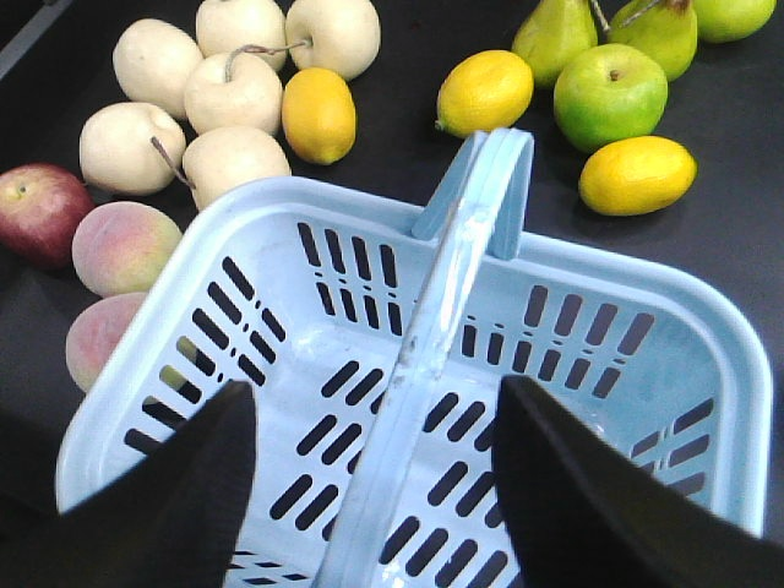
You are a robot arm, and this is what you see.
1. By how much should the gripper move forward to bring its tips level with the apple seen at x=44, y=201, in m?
Approx. 0.345 m.
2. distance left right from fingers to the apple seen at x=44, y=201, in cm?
Left: 24.2 cm.
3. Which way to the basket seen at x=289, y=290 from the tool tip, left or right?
Left.
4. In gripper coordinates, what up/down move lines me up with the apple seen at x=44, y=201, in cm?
Down: 4.9 cm.
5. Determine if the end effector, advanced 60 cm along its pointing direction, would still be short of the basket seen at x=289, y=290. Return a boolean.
False
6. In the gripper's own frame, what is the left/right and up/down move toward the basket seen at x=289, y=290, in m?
Left: 0.053 m, down: 0.088 m.
